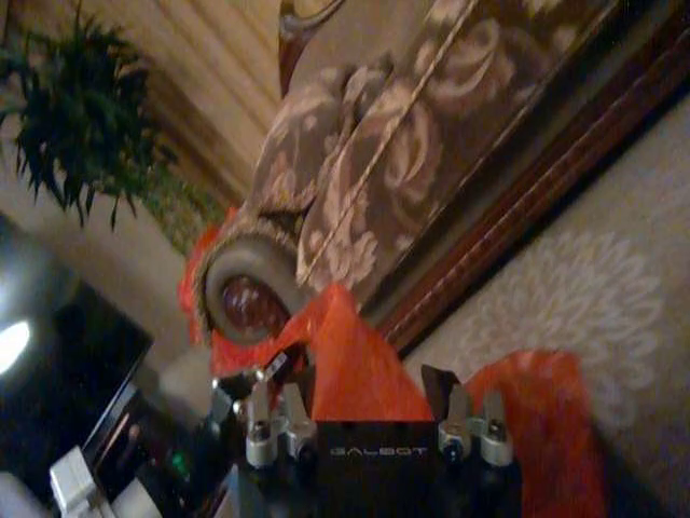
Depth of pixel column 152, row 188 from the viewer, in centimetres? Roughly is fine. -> 185
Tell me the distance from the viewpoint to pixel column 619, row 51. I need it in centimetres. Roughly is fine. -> 65
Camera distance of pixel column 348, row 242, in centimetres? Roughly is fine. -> 81
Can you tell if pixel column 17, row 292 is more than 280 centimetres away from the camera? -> nope
